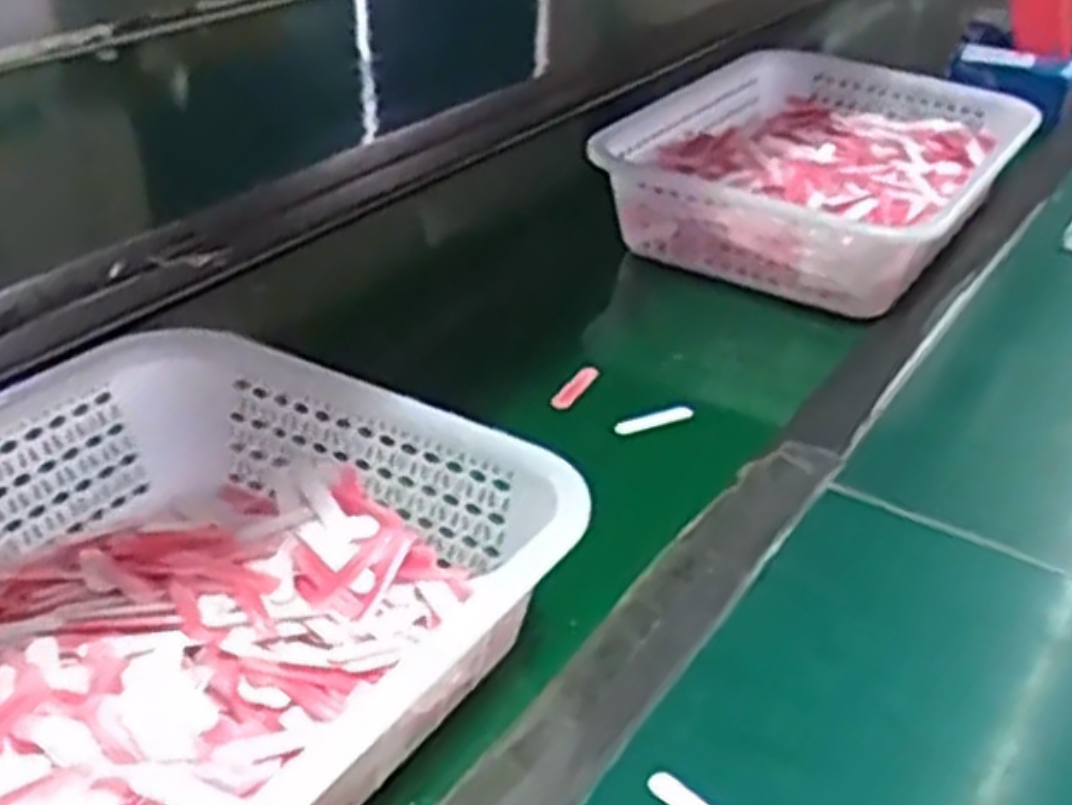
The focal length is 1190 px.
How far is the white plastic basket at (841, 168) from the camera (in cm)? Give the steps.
Edge pixels: (604, 127), (969, 217)
True span ~ 31.0 cm
Span in pixels = sqrt((969 - 604)**2 + (217 - 127)**2) = 376 px
Depth = focal length * true span / span in pixels = 1190 * 31.0 / 376 = 98.1 cm
